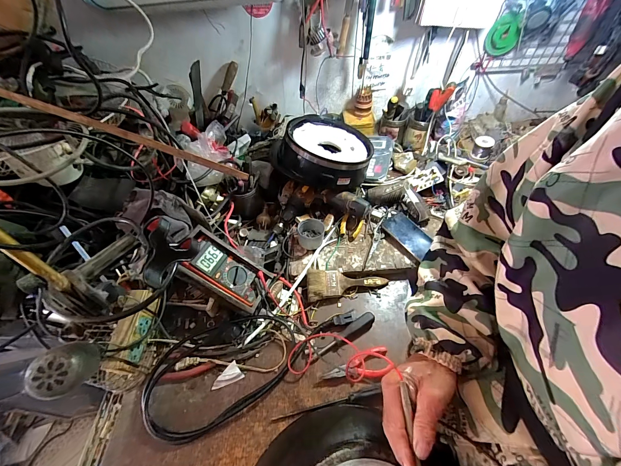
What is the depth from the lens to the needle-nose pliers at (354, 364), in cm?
55.8
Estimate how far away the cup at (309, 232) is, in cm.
71.8
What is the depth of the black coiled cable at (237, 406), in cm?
54.9
